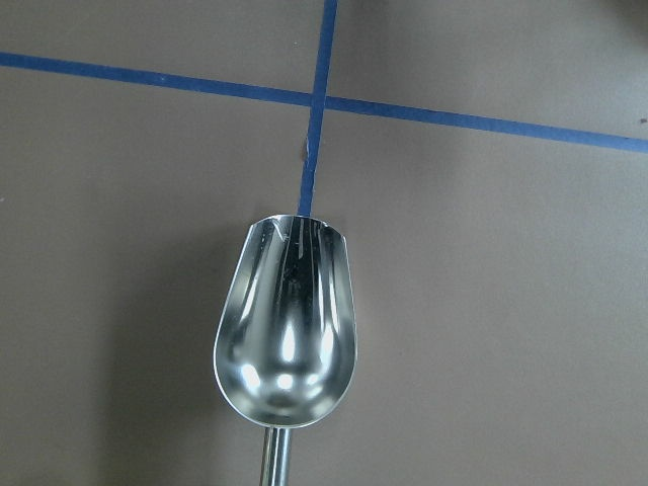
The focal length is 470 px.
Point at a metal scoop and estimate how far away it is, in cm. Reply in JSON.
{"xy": [285, 348], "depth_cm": 32.7}
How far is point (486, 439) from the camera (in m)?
0.367
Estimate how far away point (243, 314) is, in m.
0.329
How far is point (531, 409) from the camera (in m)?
0.369
